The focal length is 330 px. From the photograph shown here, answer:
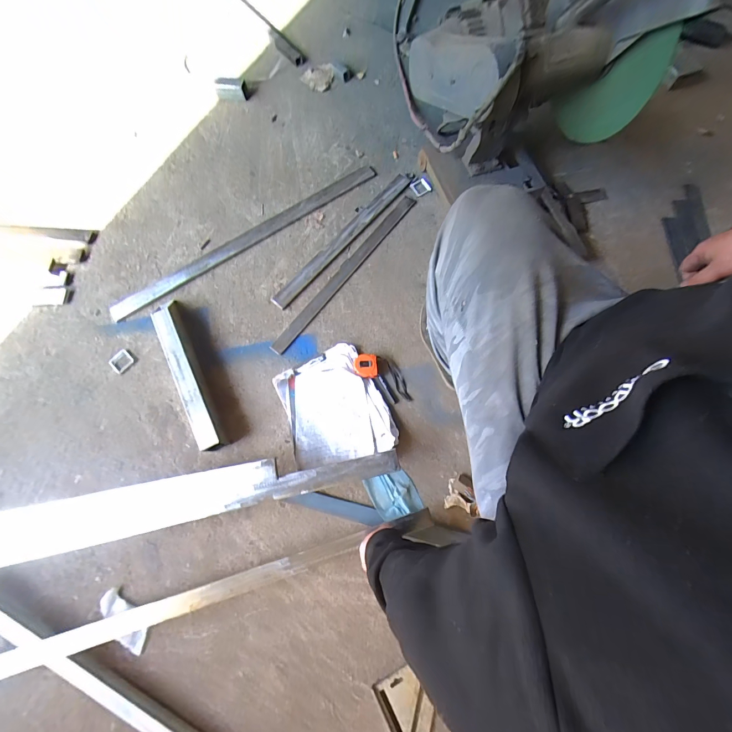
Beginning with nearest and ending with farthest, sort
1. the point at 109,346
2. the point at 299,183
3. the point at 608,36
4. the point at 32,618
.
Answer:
1. the point at 608,36
2. the point at 32,618
3. the point at 109,346
4. the point at 299,183

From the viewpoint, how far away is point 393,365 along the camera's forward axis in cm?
88.5

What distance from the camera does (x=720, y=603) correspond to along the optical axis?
112mm

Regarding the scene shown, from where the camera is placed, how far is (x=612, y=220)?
1023 mm

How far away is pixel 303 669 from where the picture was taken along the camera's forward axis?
28.00 inches

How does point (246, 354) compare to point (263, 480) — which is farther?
point (246, 354)

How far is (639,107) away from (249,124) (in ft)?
3.537

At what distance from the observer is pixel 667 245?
39.33 inches

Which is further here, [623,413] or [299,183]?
[299,183]

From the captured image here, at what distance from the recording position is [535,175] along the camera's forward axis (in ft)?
3.221

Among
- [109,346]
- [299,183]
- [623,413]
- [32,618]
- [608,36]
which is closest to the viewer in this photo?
[623,413]

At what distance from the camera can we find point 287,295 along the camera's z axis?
93.5cm

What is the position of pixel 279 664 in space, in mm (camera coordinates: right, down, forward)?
(-184, 638, 714)

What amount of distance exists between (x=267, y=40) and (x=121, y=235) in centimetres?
85.9

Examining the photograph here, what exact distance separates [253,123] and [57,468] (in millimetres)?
1175

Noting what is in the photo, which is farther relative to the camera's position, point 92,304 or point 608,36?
point 92,304

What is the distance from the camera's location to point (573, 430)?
21.0 cm

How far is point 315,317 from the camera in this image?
0.943 m

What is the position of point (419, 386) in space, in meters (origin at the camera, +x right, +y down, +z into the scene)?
(0.142, 0.054, 0.877)

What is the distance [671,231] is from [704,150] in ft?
1.126

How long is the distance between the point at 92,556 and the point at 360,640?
641 millimetres

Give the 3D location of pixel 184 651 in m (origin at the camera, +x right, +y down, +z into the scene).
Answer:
(-0.391, 0.615, 0.720)

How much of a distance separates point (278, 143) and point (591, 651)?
1.341 m
